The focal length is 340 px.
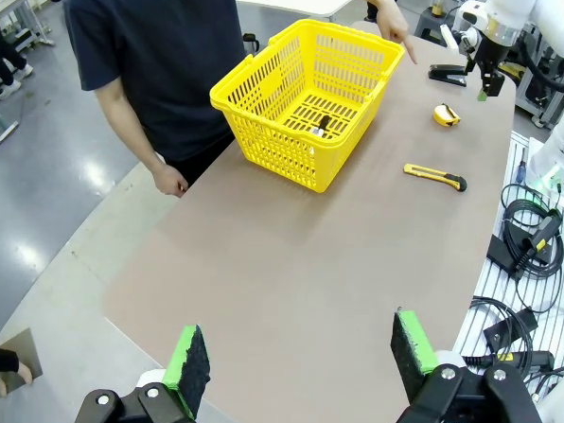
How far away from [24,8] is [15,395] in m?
4.166

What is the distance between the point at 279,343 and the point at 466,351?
0.423 metres

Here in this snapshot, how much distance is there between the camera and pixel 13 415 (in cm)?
112.9

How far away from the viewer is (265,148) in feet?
2.037

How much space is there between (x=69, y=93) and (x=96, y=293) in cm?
199.8

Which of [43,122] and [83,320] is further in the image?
[43,122]

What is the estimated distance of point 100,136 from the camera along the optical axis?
6.994 feet

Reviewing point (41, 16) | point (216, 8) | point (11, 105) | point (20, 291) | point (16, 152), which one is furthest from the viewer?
point (41, 16)

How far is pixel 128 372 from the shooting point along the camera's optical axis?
1.294 m

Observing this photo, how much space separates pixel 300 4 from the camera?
1181mm

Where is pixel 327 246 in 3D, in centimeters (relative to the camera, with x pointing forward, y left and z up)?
(61.5, -8.3, -6.3)

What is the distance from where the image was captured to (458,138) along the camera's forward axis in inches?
29.41

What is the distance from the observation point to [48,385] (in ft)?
4.059

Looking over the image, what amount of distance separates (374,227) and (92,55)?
0.671m

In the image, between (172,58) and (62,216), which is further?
(62,216)

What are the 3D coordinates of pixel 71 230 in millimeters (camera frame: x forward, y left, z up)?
(1727, 1222, -103)

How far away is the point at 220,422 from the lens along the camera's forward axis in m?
1.175

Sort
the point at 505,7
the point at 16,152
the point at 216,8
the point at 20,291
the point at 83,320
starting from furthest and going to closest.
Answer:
the point at 16,152
the point at 20,291
the point at 83,320
the point at 216,8
the point at 505,7

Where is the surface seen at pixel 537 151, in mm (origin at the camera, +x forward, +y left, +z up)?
(889, -835, 201)

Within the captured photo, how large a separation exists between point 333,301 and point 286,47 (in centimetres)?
53.6

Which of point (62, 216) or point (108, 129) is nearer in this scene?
point (62, 216)

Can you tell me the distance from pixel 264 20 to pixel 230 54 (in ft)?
7.511

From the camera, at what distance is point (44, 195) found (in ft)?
6.174
